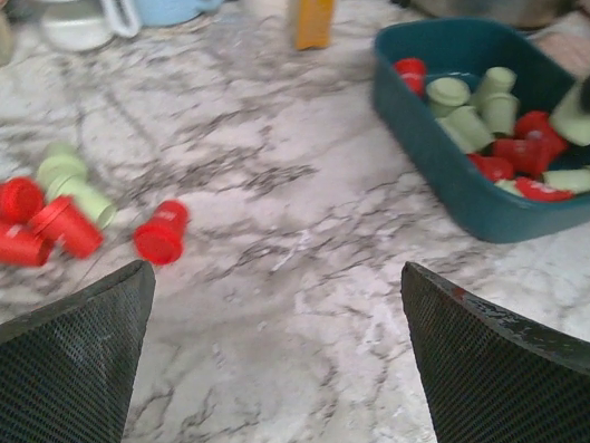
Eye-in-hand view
what is distance between the spot at (92, 189) and the dark teal storage basket seen at (448, 177)
A. 27.6cm
B. 60.4cm
A.
Depth to the dark teal storage basket seen at (448, 177), please.
A. 34.8cm
B. 18.0cm
A.
Where along the depth axis is the spot at (542, 287), counting from the camera?
A. 58.8cm
B. 103.0cm
C. 19.2cm
D. 33.6cm
D.
How far back from the lens is the spot at (104, 174)?
A. 54.9cm
B. 82.1cm
C. 24.5cm
D. 36.7cm
D.
